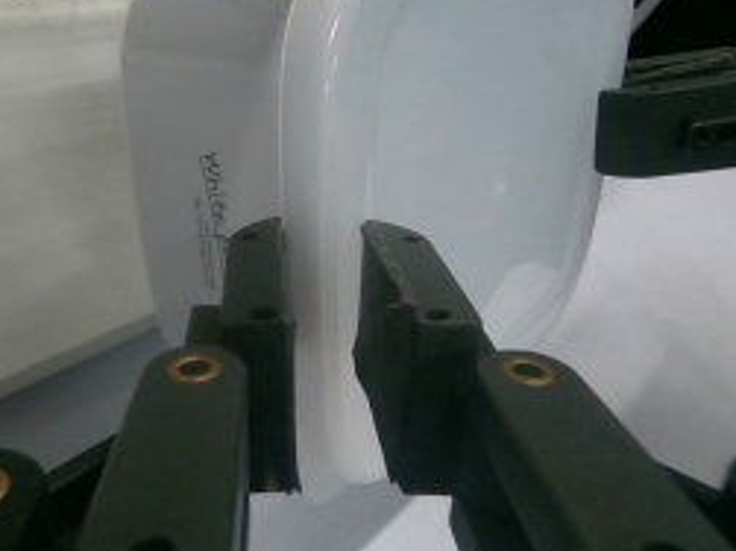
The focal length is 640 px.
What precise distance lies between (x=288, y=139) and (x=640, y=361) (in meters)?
0.235

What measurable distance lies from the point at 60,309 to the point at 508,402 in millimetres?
131

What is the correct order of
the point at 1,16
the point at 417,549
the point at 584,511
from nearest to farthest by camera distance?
the point at 584,511, the point at 417,549, the point at 1,16

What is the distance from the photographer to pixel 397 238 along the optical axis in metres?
0.106

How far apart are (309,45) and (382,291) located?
1.57 inches

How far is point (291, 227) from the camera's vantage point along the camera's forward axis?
0.108 m

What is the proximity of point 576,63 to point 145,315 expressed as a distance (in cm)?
13.6

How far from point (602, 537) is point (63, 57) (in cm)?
23.6

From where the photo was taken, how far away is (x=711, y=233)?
404 mm

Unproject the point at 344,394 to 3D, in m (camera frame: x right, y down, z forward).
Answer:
(-0.005, 0.023, 0.125)

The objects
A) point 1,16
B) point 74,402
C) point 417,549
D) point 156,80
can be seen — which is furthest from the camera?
point 1,16

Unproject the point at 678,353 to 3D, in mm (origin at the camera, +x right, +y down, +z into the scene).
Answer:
(139, 36, 309)

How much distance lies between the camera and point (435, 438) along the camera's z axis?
0.279ft

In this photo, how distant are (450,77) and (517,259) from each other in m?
0.070

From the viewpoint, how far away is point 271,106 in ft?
0.388

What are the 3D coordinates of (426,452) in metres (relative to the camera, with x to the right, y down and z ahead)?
(0.007, 0.024, 0.086)

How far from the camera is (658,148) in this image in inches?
7.12

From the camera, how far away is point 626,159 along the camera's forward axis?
7.23 inches

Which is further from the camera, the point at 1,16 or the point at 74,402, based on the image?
the point at 1,16

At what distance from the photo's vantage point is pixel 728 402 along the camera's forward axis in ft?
0.992

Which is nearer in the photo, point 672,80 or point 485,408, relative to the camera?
point 485,408

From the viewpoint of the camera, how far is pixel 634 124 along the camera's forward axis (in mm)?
179

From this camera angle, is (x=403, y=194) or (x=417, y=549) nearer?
(x=403, y=194)
